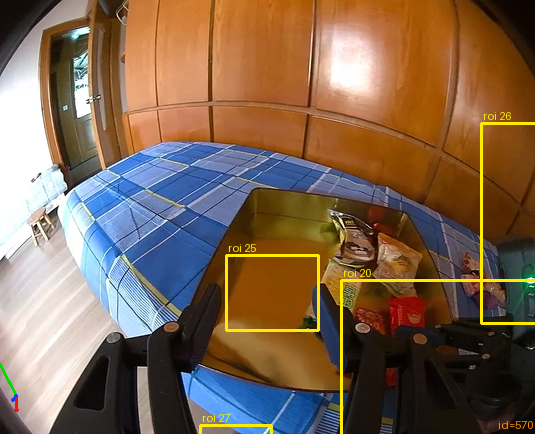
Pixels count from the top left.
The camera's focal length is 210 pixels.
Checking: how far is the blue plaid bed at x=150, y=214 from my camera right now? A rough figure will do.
That's 0.36 m.
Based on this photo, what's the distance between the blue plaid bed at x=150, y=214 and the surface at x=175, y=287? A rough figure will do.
They're about 0.20 m apart.
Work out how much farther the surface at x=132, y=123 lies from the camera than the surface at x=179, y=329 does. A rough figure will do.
Around 0.87 m, I think.
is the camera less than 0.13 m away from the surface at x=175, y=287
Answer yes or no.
No
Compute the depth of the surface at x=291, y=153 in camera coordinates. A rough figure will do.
0.62 m from the camera.
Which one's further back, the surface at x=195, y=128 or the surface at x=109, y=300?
The surface at x=195, y=128 is further away.
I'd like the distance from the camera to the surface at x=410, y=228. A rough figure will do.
0.28 m.
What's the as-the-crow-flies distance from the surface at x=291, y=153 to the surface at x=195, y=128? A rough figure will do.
Looks like 0.43 m.
